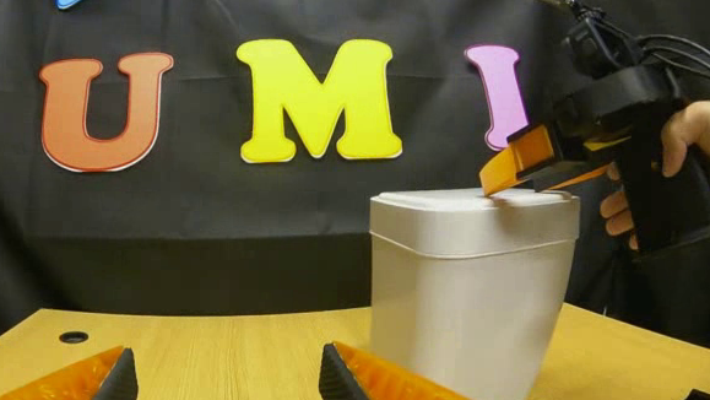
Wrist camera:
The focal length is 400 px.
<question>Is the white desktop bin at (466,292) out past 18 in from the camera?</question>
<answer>no</answer>
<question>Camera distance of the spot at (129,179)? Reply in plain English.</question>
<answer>The depth of the spot at (129,179) is 24.6 in.</answer>
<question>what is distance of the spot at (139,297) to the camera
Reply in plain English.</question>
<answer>The spot at (139,297) sits 24.2 in from the camera.</answer>
